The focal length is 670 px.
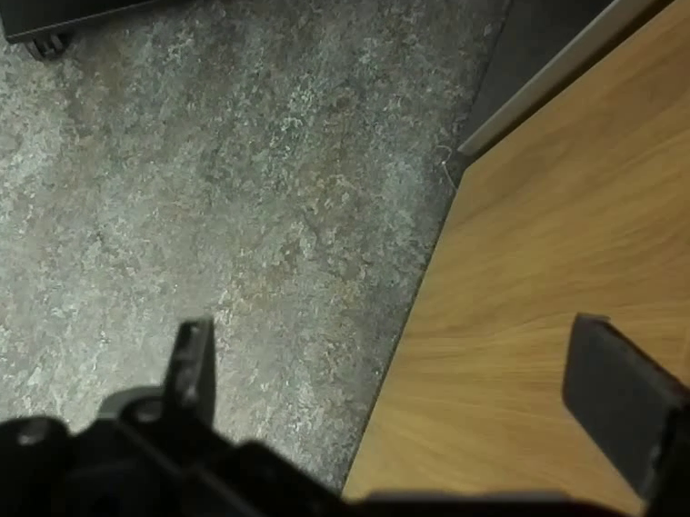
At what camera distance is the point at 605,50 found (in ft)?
1.729

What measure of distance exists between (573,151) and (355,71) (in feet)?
1.601

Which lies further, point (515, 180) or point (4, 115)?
point (4, 115)

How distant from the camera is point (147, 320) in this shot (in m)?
0.838

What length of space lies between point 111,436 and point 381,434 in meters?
0.596

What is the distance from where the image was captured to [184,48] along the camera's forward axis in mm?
897

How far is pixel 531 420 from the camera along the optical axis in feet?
1.272

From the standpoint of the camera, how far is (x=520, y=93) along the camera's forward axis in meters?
0.640

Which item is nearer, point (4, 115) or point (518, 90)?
point (518, 90)

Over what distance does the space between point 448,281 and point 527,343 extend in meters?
0.250

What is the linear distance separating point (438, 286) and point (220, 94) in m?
0.411

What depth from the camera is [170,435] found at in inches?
4.22

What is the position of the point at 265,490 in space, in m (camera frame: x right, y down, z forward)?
(-0.011, 0.031, 0.089)

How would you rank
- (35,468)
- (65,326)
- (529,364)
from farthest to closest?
(65,326)
(529,364)
(35,468)

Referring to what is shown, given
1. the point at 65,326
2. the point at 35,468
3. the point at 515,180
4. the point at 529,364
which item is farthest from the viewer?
the point at 65,326

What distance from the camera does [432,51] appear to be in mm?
949

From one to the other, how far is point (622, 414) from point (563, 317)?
0.264 meters

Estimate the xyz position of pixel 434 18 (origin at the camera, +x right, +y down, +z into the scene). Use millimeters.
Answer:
(121, -335, 956)

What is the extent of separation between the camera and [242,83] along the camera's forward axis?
0.902 m

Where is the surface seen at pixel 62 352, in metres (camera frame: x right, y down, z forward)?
(-0.361, 0.121, 0.814)

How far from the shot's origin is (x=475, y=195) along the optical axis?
0.718 metres

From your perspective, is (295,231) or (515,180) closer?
(515,180)

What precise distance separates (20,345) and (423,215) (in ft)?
1.817
